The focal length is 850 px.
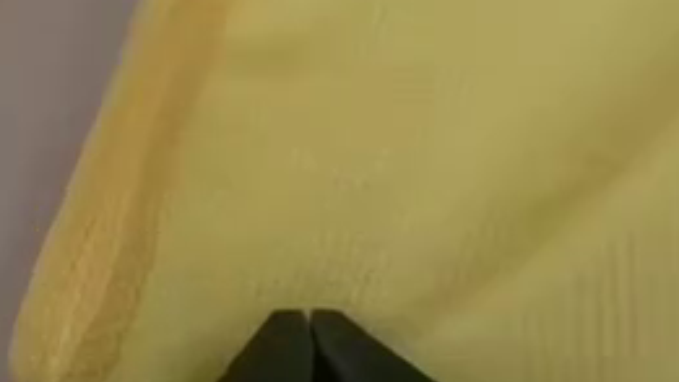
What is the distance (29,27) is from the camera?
14.6cm

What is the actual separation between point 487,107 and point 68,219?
6.8 centimetres

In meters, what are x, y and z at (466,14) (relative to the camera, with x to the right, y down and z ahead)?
(0.020, -0.029, 0.142)

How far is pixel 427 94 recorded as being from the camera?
136 mm

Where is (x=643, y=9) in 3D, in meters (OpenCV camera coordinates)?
(0.046, -0.028, 0.137)

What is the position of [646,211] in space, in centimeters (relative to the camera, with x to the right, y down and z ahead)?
(4.2, 0.3, 12.4)

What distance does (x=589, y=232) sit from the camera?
0.404ft

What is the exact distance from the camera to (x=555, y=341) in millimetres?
117

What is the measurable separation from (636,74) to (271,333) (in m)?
0.072

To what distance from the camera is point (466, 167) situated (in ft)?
0.419

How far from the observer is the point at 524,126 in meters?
0.131

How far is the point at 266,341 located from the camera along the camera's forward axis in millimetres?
94

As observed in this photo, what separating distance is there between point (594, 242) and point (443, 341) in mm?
25

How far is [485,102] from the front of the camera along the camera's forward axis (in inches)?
5.28

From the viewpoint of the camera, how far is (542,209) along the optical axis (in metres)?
0.125

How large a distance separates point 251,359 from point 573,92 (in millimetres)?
71
